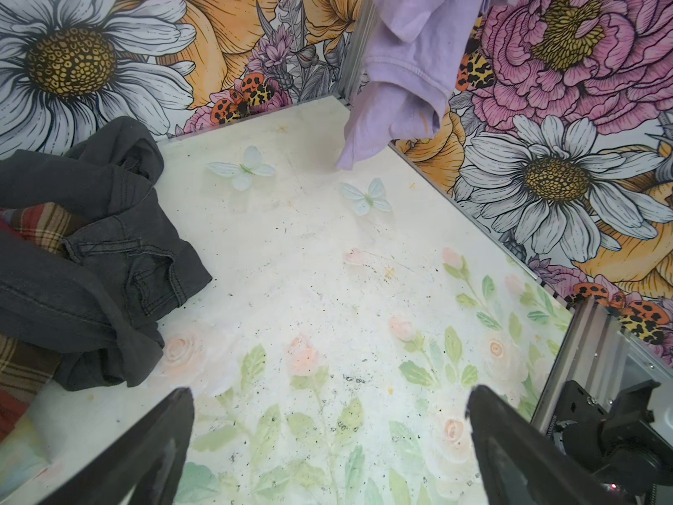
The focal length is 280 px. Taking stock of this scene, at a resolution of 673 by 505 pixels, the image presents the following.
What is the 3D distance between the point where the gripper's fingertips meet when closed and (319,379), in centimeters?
29.7

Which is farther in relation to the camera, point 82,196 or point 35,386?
point 82,196

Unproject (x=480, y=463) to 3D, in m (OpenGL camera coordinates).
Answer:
(0.047, -0.064, -0.094)

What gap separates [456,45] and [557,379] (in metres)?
0.494

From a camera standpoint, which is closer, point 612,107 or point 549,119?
point 612,107

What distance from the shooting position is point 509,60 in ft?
1.674

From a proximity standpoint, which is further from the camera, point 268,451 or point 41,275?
point 268,451

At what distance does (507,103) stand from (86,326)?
70.7cm

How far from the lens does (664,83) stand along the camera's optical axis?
401 millimetres

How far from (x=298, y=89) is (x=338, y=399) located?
628 mm

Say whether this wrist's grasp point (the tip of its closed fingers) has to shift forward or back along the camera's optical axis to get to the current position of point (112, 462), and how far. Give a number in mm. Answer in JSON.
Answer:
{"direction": "back", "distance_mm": 32}

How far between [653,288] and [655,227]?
0.362ft

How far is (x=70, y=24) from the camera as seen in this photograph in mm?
339

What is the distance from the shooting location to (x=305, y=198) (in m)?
0.526

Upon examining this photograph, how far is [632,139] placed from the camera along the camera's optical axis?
0.448m

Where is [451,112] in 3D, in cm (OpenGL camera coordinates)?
(25.6, 29.2, -62.4)

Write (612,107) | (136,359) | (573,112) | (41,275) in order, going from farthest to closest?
(573,112) → (612,107) → (136,359) → (41,275)

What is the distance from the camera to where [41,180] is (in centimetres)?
32.7

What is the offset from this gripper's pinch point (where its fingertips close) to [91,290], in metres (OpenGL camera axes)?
(-0.210, 0.018, -0.148)

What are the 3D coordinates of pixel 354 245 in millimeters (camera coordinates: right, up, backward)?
(31, 13, -499)

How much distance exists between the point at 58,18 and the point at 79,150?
0.152 metres

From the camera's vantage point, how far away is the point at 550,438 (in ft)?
1.329

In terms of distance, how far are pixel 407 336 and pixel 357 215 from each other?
0.222 metres

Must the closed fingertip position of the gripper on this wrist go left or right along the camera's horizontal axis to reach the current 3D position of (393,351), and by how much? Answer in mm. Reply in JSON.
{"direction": "right", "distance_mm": 85}

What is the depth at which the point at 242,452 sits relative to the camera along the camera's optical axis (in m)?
0.314

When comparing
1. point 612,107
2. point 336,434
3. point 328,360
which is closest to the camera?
point 336,434

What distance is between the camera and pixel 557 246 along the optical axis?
1.950 feet
